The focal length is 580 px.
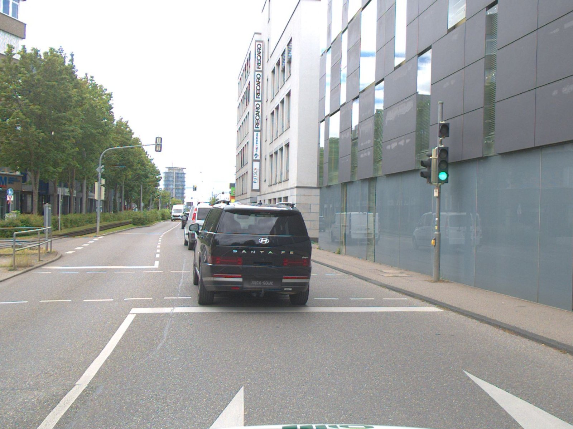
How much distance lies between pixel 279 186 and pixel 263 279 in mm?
34800

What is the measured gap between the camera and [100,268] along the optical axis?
1658 centimetres

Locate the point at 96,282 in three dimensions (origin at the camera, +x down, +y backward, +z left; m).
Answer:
(1.50, -13.43, 4.37)

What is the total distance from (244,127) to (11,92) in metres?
39.5

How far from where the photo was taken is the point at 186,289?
39.7 ft

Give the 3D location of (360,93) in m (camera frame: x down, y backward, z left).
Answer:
(-4.53, -22.65, -2.92)

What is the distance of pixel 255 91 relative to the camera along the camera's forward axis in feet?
179

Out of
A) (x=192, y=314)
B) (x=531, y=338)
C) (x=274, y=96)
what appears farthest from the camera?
(x=274, y=96)

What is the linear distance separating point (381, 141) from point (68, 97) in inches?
1114

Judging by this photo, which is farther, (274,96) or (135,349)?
(274,96)

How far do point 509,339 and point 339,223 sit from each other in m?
18.4

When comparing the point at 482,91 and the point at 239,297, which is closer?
the point at 239,297

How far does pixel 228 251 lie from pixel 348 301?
327cm

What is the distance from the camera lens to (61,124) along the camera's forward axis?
41.0 metres

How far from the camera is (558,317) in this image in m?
9.13

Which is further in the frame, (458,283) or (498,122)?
(458,283)

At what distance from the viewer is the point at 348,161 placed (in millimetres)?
24107

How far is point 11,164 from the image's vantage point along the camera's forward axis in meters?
43.1

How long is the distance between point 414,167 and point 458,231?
3065 mm

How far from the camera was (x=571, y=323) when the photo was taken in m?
8.63

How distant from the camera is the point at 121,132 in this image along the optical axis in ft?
257

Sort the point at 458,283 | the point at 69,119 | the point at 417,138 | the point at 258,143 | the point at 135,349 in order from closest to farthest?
the point at 135,349 → the point at 458,283 → the point at 417,138 → the point at 69,119 → the point at 258,143

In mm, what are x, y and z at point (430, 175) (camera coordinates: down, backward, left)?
(-925, -14269, -3578)
